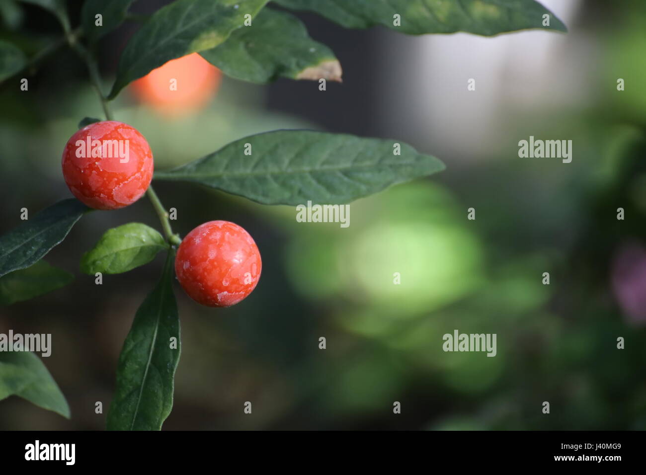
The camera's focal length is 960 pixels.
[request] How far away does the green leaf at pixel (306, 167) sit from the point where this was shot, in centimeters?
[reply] approx. 15.9 centimeters
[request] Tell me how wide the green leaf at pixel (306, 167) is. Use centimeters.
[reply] approx. 1.2 centimeters
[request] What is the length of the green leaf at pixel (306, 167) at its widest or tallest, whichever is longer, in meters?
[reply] approx. 0.048 meters
